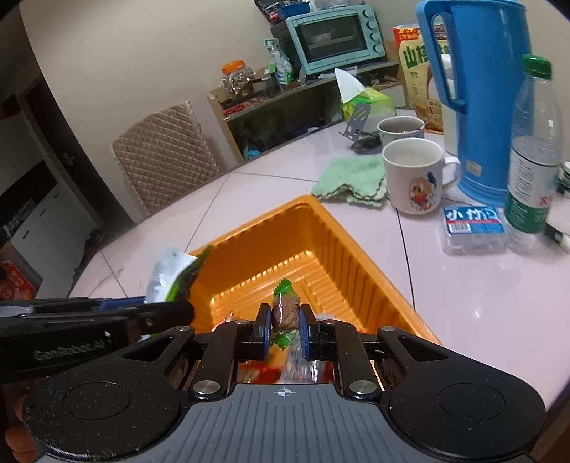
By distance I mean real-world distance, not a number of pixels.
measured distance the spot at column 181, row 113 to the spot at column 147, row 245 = 76.6 cm
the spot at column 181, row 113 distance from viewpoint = 100.5 cm
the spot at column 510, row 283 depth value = 21.8 cm
